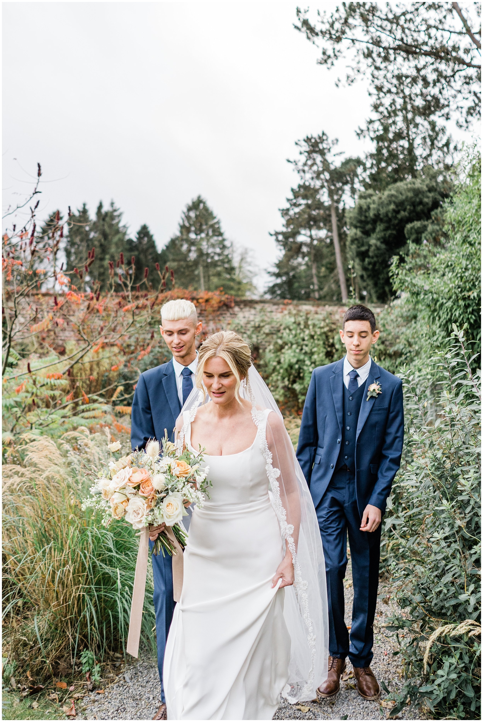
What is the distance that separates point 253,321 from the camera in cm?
1177

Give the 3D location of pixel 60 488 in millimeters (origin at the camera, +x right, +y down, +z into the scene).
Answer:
(-1486, 1042, 3990)

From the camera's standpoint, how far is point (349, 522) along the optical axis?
305 cm

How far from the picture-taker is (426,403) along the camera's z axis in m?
4.24

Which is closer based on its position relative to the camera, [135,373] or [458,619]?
[458,619]

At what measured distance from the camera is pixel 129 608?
3.34m

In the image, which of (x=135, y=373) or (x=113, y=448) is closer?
(x=113, y=448)

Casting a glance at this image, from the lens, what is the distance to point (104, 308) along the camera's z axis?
29.6 ft

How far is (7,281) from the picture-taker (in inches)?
283

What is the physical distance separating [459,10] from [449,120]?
2.04m

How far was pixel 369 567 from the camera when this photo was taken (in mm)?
3041

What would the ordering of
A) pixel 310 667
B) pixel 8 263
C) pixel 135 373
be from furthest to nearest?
pixel 135 373
pixel 8 263
pixel 310 667

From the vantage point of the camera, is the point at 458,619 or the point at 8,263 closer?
the point at 458,619

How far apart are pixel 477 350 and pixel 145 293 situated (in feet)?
22.9

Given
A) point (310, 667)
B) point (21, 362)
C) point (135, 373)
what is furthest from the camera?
point (135, 373)

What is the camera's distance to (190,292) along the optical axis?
468 inches

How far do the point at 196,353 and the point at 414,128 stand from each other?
1102cm

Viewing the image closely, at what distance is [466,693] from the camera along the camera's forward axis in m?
2.30

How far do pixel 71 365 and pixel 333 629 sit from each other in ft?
15.1

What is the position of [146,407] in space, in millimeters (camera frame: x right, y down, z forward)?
(-591, 290, 3020)

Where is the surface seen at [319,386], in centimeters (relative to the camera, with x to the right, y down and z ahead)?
(52, 17, 323)

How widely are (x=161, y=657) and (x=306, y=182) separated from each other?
24451mm

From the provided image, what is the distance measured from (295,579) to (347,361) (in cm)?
137
